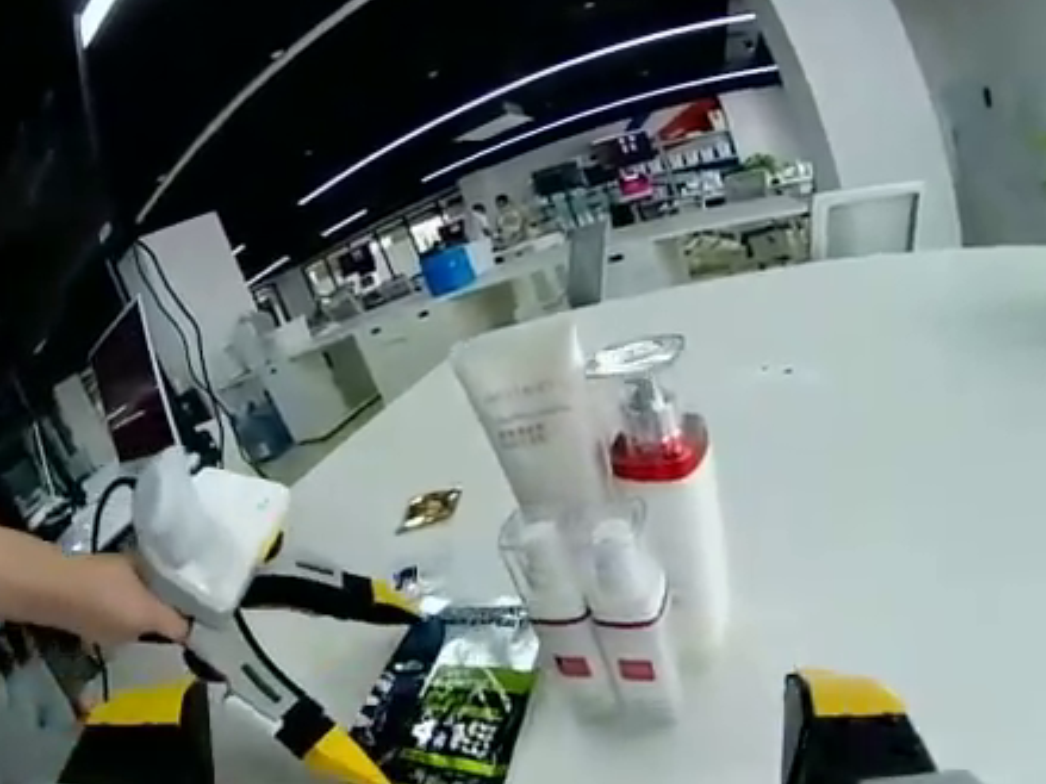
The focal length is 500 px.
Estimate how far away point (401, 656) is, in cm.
32.5
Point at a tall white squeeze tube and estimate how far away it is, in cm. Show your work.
Location: (518, 370)
Edges: (486, 431), (586, 406)
Size in pixels = sqrt((586 - 486)^2 + (431 - 406)^2) = 103 px
Physical size: about 4.7 cm
Distance = focal length * physical size / size in pixels = 500 * 4.7 / 103 = 22.8 cm
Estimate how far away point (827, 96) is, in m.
1.488
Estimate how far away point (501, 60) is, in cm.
335.2
